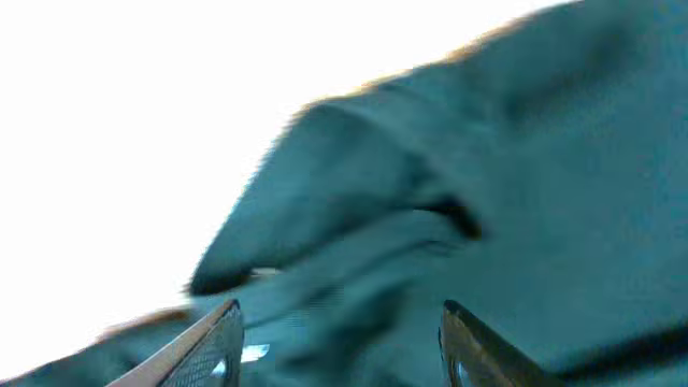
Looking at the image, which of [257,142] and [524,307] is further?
[524,307]

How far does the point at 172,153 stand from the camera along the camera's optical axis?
145mm

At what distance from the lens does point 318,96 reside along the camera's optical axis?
147 mm

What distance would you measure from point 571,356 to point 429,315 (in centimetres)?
8.2

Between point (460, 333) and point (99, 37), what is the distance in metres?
0.161

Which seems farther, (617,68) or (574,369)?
(574,369)

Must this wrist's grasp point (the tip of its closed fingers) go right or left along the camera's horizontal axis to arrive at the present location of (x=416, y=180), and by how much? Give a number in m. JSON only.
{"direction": "right", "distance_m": 0.032}

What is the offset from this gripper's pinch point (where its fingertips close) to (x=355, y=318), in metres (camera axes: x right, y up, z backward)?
(0.006, -0.026, -0.071)

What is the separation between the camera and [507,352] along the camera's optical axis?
6.5 centimetres

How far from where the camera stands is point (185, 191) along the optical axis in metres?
0.149

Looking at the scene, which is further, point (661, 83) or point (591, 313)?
point (591, 313)

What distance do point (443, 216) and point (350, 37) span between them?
87 mm

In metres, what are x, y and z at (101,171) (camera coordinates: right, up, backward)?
(-0.101, 0.010, -0.144)

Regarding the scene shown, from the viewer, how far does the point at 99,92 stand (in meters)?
0.137

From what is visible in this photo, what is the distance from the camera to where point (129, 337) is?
0.525 feet

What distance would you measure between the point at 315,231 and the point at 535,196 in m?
0.103

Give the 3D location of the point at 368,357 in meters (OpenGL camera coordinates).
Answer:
(0.011, -0.080, -0.172)

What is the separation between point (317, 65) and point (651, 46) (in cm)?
14.5

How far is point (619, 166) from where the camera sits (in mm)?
165

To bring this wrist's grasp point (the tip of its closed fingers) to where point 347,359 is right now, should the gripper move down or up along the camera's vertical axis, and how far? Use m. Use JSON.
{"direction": "down", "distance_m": 0.048}

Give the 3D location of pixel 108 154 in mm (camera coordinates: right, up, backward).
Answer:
(-98, 17, -142)

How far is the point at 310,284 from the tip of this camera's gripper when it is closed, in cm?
6.5

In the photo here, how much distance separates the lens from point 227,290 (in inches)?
6.22

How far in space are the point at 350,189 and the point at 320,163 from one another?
1.8cm

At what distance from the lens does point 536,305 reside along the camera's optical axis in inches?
7.05
